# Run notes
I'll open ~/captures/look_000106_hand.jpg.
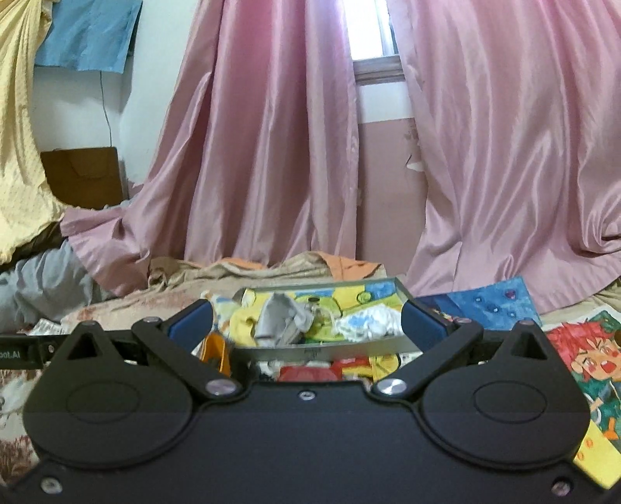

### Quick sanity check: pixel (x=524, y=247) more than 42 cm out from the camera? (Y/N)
Y.

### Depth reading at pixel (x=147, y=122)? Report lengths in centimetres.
Approximately 114.7 cm.

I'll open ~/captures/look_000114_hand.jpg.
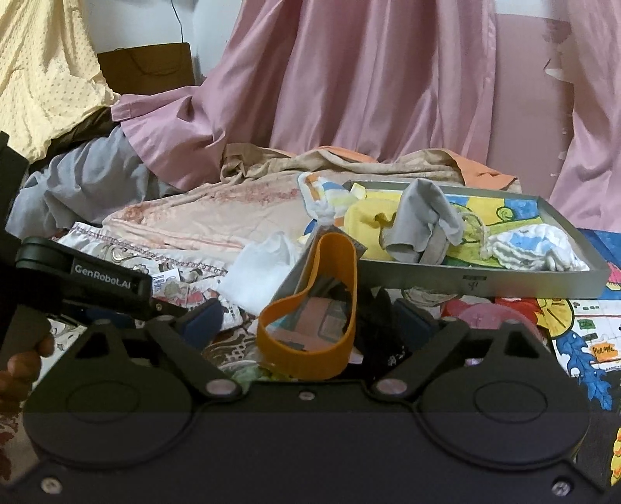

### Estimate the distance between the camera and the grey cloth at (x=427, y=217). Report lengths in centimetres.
Approximately 23.2 cm.

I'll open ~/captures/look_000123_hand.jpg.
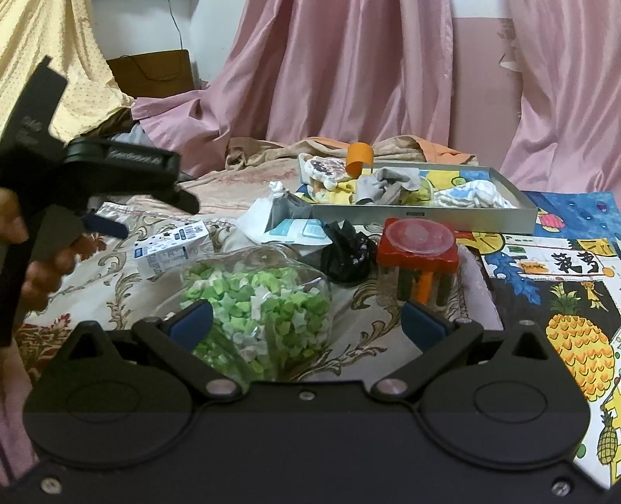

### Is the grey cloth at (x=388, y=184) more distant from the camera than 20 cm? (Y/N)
Y.

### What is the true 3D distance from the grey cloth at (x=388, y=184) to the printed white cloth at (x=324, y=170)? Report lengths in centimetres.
Approximately 9.3 cm.

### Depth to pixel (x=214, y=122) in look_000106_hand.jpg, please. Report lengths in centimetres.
Approximately 70.9 cm.

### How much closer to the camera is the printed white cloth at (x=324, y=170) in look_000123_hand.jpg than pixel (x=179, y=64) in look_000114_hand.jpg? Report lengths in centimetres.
65.4 cm.

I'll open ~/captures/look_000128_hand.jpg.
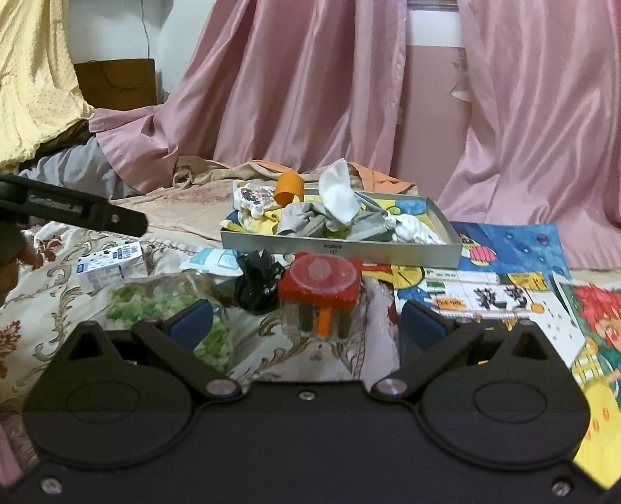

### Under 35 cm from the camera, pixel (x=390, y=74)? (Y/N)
N.

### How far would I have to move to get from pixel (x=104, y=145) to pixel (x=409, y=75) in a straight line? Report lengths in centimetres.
Approximately 90.4 cm.

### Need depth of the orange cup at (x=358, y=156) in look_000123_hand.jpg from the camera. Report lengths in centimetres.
Approximately 41.1 cm.

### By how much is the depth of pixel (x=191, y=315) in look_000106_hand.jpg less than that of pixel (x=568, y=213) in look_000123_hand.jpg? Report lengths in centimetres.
23.7 cm.

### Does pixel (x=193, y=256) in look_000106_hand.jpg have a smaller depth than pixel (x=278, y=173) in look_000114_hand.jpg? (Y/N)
N.

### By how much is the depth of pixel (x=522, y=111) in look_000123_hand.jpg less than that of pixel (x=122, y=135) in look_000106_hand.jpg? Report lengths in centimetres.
77.6 cm.

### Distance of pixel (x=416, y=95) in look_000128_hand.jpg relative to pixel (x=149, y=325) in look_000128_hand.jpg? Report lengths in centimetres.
Approximately 89.4 cm.

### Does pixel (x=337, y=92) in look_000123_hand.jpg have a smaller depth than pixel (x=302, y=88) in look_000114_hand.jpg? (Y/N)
N.

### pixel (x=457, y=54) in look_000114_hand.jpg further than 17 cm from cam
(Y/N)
Y.

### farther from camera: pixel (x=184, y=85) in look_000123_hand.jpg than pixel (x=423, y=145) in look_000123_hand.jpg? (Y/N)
Y.

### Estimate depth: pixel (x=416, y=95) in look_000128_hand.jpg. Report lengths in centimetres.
Approximately 73.6 cm.

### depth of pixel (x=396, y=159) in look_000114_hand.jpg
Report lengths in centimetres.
Approximately 54.8 cm.

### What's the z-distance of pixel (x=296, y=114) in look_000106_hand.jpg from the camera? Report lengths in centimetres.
Approximately 74.7 cm.

